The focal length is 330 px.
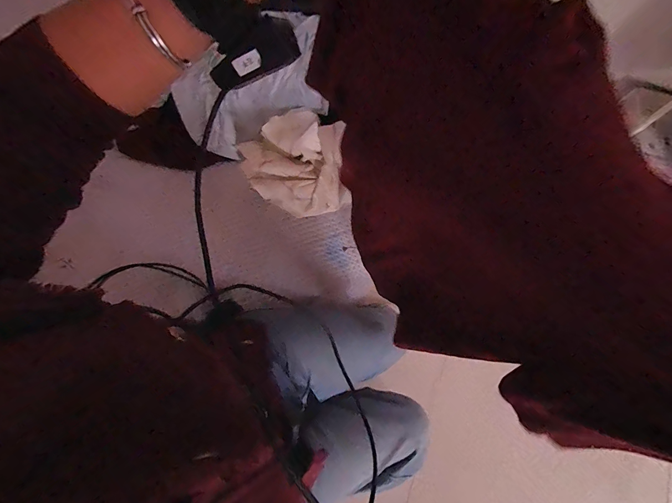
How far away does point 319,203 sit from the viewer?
2.169 feet

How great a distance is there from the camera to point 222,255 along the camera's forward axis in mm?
659

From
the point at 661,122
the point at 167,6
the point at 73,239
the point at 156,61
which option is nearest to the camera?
the point at 167,6

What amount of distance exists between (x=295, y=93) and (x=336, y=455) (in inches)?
26.42

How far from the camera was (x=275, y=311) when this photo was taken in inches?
23.15

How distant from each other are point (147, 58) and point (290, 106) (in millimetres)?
468

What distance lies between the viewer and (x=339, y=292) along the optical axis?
26.90 inches

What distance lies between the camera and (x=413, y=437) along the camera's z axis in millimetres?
608

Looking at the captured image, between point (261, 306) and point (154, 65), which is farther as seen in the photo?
point (261, 306)

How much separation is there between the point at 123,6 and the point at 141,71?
0.145 feet

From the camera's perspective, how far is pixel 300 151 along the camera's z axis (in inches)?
25.16

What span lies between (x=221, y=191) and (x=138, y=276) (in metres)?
0.23

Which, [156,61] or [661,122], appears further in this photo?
[661,122]

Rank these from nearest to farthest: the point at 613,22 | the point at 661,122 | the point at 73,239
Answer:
the point at 73,239 < the point at 613,22 < the point at 661,122

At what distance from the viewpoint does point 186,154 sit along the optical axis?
0.70 meters

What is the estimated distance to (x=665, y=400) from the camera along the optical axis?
0.25m

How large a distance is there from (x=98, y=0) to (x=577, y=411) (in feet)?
1.64

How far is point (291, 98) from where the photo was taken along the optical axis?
2.224ft

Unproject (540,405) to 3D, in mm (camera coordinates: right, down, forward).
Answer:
(209, 158, 337)

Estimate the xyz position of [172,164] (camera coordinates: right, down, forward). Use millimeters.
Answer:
(-351, -187, 706)

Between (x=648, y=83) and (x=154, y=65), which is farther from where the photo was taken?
(x=648, y=83)

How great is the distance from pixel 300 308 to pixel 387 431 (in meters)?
0.27

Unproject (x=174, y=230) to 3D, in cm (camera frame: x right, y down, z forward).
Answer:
(-33.4, -4.3, 68.4)
